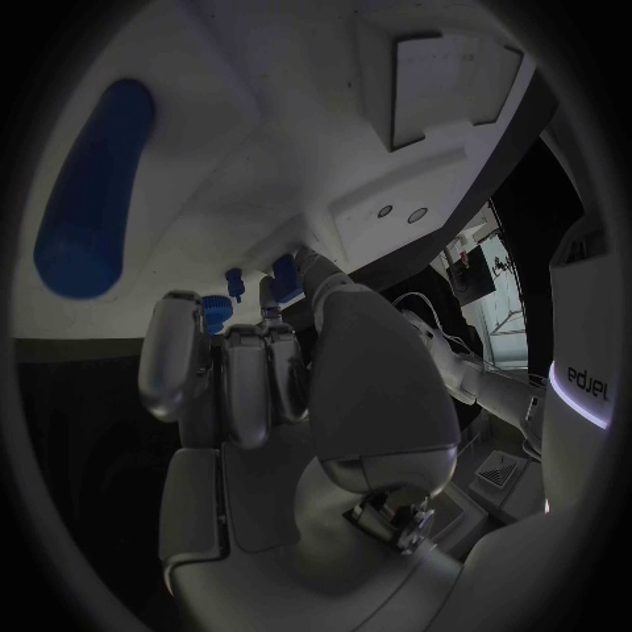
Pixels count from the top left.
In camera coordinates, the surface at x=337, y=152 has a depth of 7.2 cm.
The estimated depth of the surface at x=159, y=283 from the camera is 10.0 cm.
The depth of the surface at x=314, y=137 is 6.2 cm.
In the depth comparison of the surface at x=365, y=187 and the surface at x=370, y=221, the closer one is the surface at x=365, y=187.
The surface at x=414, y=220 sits 15.4 cm from the camera.
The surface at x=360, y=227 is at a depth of 13.6 cm.
